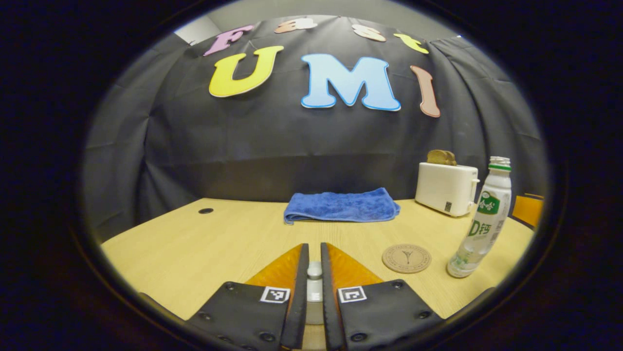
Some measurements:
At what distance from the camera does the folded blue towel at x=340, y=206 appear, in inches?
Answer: 17.9 in.
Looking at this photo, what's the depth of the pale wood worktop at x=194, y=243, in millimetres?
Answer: 242 mm.
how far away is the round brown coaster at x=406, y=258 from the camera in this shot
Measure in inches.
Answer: 7.5 in.
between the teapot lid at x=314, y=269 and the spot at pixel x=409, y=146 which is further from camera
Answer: The spot at pixel x=409, y=146.
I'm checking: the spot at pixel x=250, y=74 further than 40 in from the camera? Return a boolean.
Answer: False
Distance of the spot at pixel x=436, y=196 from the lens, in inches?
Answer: 14.3 in.
